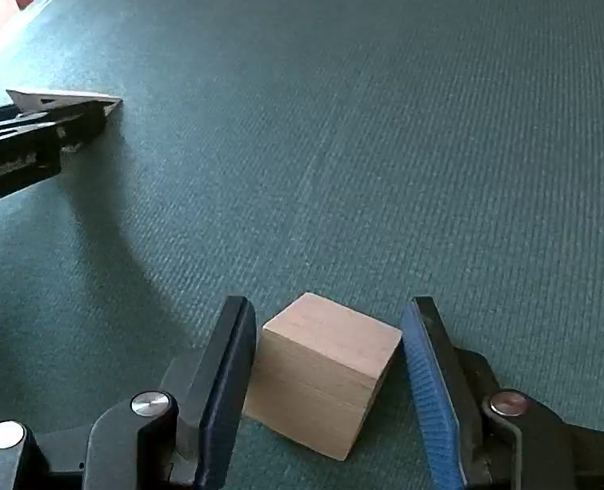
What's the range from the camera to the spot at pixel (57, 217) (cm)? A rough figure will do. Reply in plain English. Depth: 20 centimetres.
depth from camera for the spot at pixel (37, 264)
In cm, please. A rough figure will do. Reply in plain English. About 18 centimetres from the camera.
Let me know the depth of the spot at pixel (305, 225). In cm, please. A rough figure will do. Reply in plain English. Close to 16 centimetres.
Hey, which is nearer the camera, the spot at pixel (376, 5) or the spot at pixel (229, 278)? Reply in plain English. The spot at pixel (229, 278) is closer.
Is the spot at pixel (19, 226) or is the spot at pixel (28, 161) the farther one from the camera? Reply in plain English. My answer is the spot at pixel (19, 226).
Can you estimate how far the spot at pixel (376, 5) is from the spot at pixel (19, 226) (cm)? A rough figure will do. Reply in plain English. About 21 centimetres apart.
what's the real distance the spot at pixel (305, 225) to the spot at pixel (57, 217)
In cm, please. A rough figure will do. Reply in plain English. 11 centimetres or so.
